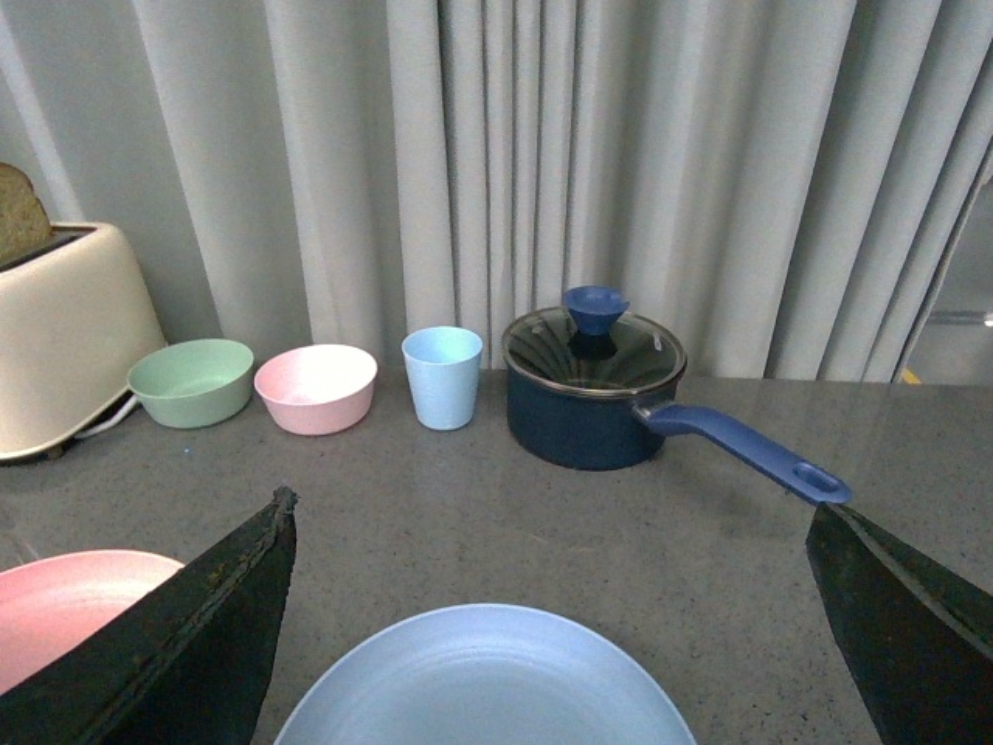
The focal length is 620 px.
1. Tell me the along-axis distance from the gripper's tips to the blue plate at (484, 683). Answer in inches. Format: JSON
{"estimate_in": 5.8}
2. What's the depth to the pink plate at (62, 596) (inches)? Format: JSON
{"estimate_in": 15.7}
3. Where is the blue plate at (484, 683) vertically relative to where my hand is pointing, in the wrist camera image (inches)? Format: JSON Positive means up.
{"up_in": -10.5}
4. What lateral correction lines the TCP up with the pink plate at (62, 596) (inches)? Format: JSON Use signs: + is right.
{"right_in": -11.5}
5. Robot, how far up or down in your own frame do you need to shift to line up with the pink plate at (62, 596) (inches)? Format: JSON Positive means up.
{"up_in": -9.9}
